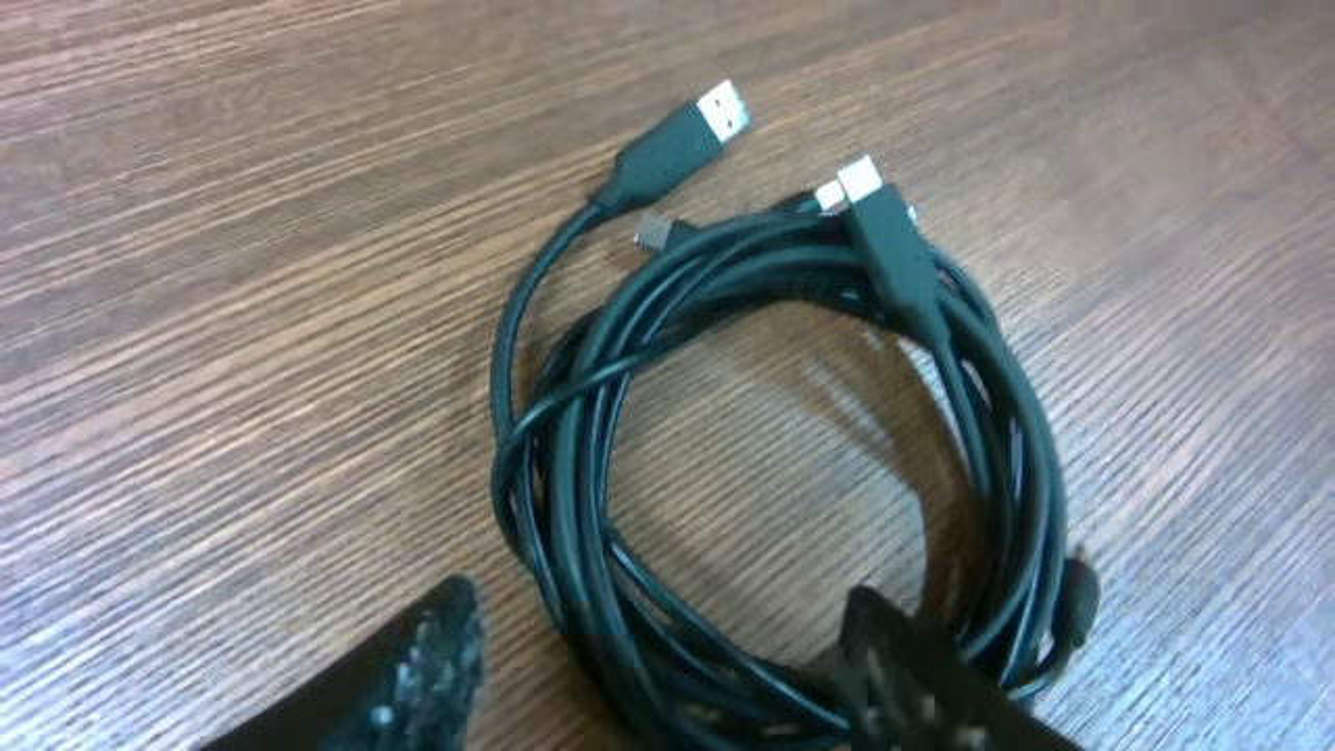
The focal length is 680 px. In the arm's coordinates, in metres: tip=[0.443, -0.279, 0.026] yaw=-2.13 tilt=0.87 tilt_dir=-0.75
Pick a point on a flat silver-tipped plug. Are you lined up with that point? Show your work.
Flat silver-tipped plug: at (718, 105)
Where the gripper would land, going straight down: (635, 623)
Gap right in the picture: about 0.018 m
Gap up in the picture: about 0.124 m
Picture right, in the arm's axes = (cos(yaw), sin(yaw)) = (cos(-2.13), sin(-2.13)) = (-0.531, -0.848)
Picture up, in the arm's axes = (-sin(yaw), cos(yaw)) = (0.848, -0.531)
Move = gap right * picture right + gap up * picture up = 0.018 * (-0.531, -0.848) + 0.124 * (0.848, -0.531) = (0.096, -0.081) m
Goal = tip + move = (0.443, -0.279) + (0.096, -0.081) = (0.539, -0.360) m
Distance to move = sqrt(0.096^2 + (-0.081)^2) = 0.126 m
Lined up (within 0.02 m)? 0.126 >= 0.02, so no
